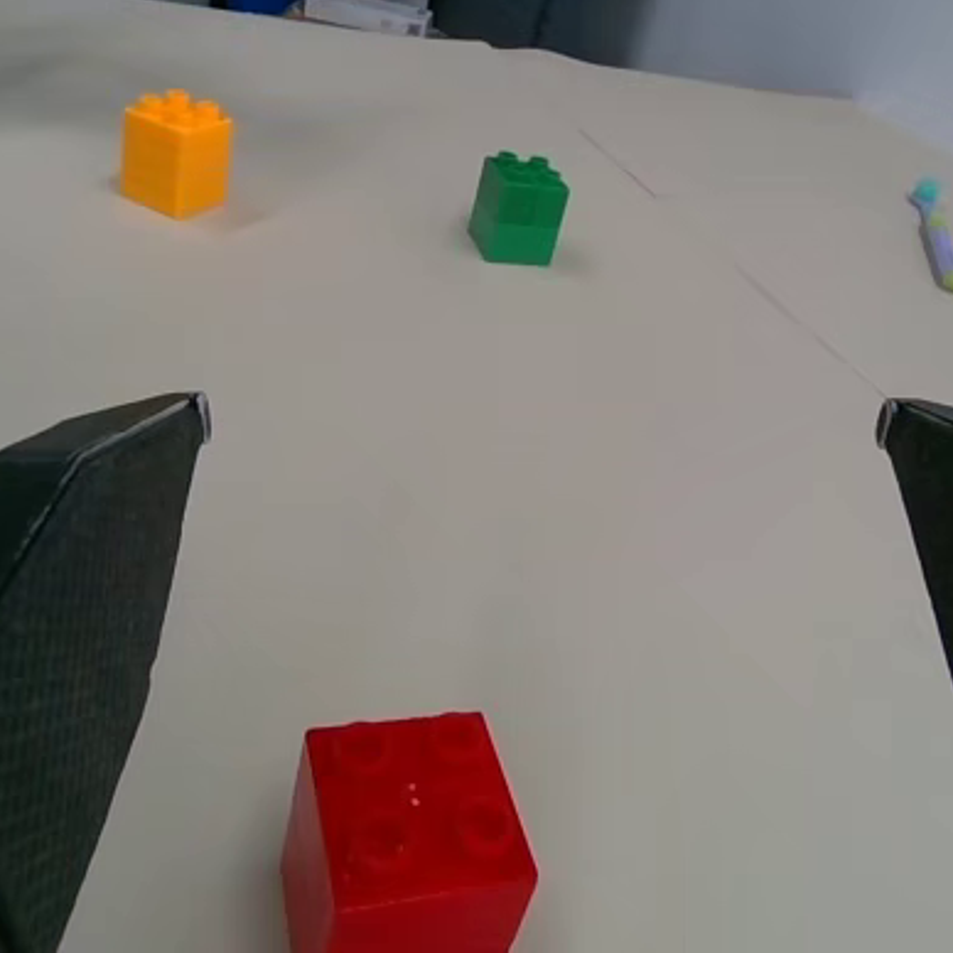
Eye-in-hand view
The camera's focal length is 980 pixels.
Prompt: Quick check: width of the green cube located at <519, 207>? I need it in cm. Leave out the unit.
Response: 3.8

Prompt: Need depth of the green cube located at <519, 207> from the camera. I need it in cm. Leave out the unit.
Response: 40.9

